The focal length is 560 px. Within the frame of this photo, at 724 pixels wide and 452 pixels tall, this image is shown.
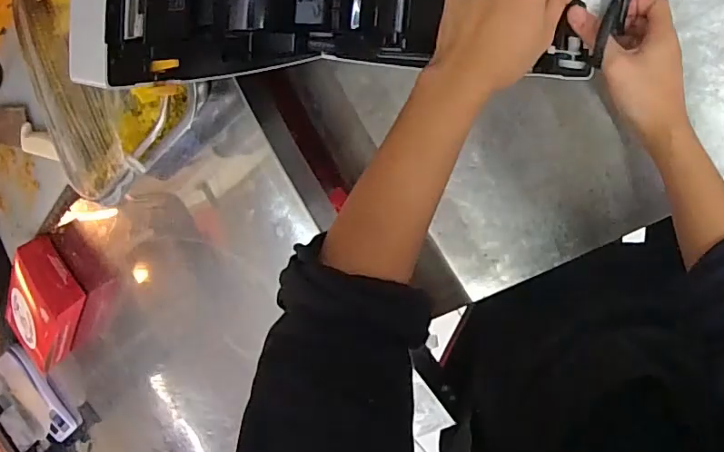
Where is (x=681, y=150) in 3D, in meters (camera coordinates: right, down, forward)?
(0.203, -0.050, 0.315)

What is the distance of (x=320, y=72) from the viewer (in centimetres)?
52.8

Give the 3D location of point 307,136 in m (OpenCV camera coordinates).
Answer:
(-0.057, -0.085, 0.549)

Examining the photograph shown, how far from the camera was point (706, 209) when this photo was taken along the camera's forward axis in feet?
0.99

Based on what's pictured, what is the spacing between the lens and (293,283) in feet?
1.01

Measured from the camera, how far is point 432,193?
0.32m

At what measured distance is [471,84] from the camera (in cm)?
31.2

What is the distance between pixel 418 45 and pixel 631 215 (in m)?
0.24

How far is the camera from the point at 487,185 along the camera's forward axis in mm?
493

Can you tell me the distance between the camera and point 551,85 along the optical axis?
1.461 feet

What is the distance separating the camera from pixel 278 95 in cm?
54.7

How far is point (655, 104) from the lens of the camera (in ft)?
1.05

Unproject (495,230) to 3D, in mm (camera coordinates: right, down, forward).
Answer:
(122, 4, 503)
